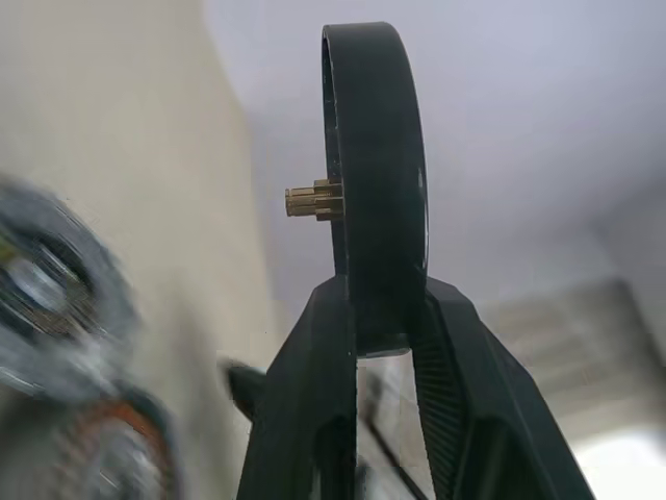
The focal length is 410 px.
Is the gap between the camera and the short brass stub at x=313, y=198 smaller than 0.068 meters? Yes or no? no
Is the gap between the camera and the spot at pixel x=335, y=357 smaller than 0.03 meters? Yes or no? no
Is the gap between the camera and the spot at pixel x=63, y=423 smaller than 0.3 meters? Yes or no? yes
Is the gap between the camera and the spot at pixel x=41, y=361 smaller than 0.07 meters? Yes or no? no
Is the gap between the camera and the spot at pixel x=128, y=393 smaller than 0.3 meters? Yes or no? yes
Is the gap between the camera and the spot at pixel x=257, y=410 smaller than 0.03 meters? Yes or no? no
